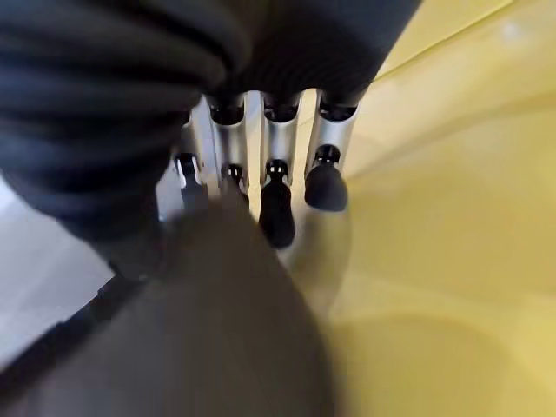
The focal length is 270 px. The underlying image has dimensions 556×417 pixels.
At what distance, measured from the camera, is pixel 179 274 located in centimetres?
14.0

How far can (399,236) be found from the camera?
0.164m

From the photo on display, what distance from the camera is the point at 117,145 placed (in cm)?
6.0

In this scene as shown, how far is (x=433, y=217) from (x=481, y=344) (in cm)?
6.8

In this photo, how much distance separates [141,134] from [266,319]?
10.9 cm

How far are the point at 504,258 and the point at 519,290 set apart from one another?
0.051ft

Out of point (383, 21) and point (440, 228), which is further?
point (440, 228)

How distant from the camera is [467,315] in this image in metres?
0.126

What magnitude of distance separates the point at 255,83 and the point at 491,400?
14.7 centimetres

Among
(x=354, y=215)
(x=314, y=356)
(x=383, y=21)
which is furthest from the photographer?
(x=354, y=215)

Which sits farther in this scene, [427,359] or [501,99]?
[501,99]

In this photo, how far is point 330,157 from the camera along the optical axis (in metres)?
0.128

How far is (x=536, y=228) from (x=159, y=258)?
173 millimetres

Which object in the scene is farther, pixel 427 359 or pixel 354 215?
pixel 354 215

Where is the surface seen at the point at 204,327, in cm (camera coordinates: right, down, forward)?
(-2.8, 4.9, 12.9)

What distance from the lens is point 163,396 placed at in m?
0.113

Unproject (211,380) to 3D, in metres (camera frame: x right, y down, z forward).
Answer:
(-0.023, 0.068, 0.118)

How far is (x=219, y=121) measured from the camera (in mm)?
146

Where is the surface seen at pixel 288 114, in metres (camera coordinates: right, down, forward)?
(0.011, -0.049, 0.124)

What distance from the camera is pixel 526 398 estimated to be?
0.332 feet

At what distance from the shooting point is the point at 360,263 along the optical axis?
17.2 cm

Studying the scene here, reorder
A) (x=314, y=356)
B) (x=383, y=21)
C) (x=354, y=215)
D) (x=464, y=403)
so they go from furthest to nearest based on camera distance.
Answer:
(x=354, y=215), (x=314, y=356), (x=464, y=403), (x=383, y=21)

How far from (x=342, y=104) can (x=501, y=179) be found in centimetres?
10.8
